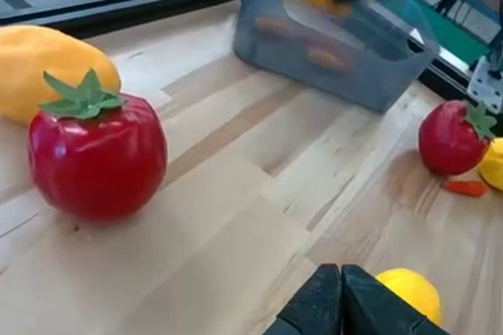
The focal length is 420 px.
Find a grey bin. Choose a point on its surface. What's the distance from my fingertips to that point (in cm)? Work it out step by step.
Where the fingertips would meet: at (343, 286), depth ≈ 11.0 cm
Grey bin: at (363, 36), depth ≈ 54.2 cm
Forward = object depth − fingertip depth = 54.2 − 11.0 = 43.2 cm
Right of the fingertips ≈ 6.6 cm
Down from the fingertips ≈ -24.7 cm
Distance = √(forward² + right² + down²) = √(43.2² + 6.6² + (-24.7)²) = 50.2 cm
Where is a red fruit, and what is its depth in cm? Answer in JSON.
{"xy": [97, 136], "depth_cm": 18.9}
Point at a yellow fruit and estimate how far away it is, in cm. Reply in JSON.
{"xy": [5, 60], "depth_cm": 21.2}
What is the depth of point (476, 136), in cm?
37.9
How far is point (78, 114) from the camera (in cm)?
19.1
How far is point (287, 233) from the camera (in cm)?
28.3
